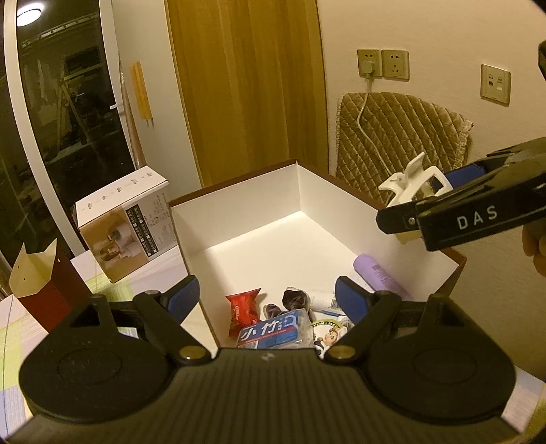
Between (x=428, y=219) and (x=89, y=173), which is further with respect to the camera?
(x=89, y=173)

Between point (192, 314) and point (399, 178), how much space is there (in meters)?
0.32

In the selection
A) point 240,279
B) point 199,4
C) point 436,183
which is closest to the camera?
point 436,183

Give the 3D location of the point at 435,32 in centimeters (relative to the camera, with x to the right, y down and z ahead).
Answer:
(42.2, -46.6, 40.3)

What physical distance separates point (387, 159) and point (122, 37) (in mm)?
1139

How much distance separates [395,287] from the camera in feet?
0.99

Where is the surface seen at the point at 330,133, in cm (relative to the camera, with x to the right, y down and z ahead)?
(22.5, -30.6, 86.3)

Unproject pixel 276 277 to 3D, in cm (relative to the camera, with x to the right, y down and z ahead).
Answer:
(1.3, 9.1, 38.2)

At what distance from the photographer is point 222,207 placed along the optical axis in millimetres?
425

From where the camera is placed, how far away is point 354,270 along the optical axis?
1.212 feet

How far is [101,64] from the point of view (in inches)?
43.77

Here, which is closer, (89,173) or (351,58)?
(351,58)

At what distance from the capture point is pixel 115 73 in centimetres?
104.1

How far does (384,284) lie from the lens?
1.005ft

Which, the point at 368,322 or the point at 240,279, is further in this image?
the point at 240,279

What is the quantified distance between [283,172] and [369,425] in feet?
1.42

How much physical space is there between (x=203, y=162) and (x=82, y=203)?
1.037 feet

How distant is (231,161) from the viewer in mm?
668

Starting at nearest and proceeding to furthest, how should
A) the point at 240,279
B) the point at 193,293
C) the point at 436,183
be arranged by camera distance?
the point at 193,293
the point at 436,183
the point at 240,279

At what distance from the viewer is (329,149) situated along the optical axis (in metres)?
0.90

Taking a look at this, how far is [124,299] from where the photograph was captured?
0.37 meters

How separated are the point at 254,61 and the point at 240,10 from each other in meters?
0.15

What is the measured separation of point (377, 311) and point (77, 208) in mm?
502
